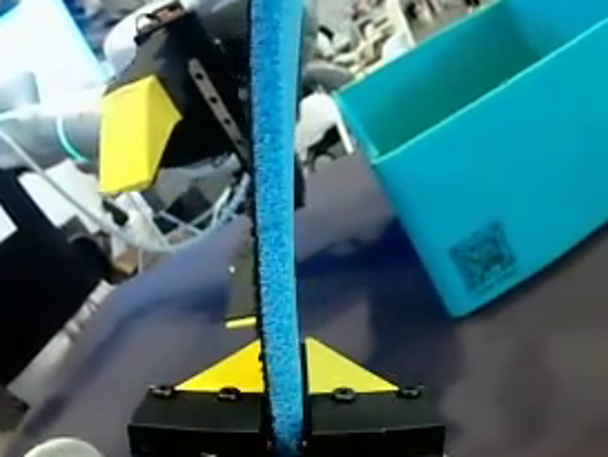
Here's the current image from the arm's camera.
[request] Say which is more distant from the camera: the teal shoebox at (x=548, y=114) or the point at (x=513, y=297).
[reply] Probably the point at (x=513, y=297).
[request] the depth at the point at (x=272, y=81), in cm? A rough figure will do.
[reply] Estimated at 6 centimeters.
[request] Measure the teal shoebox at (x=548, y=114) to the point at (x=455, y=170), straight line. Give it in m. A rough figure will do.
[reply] It comes to 0.08 meters.
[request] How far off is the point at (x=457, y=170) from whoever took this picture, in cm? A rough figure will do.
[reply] 29 centimeters.
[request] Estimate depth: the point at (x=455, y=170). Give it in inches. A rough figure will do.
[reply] I'd say 11 inches.
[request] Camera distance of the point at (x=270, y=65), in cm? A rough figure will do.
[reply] About 6 centimeters.
